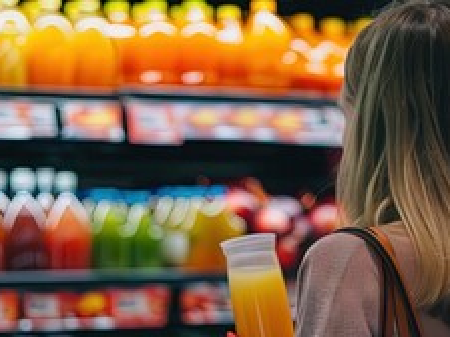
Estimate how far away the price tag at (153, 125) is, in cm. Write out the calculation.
Endpoints: (125, 124), (179, 124)
Physical size ≈ 16.1 cm
Size in the image = 179 - 125 = 54 px
Focal length ≈ 1150 px
Distance = focal length × physical size / size in the image = 1150 × 16.1 / 54 = 342.9 cm
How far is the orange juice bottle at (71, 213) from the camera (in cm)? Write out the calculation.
Endpoints: (69, 170), (68, 268)
Physical size ≈ 29.4 cm
Size in the image = √((69 - 68)² + (268 - 170)²) = 98 px
Distance = focal length × physical size / size in the image = 1150 × 29.4 / 98 = 345.0 cm
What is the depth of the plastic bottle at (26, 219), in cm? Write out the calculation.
Endpoints: (24, 168), (27, 270)
Physical size ≈ 29.9 cm
Size in the image = √((27 - 24)² + (270 - 168)²) = 102 px
Distance = focal length × physical size / size in the image = 1150 × 29.9 / 102 = 337.1 cm
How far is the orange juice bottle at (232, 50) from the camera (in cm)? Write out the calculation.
Endpoints: (229, 4), (232, 86)
Physical size ≈ 26.1 cm
Size in the image = √((232 - 229)² + (86 - 4)²) = 82 px
Distance = focal length × physical size / size in the image = 1150 × 26.1 / 82 = 366.0 cm
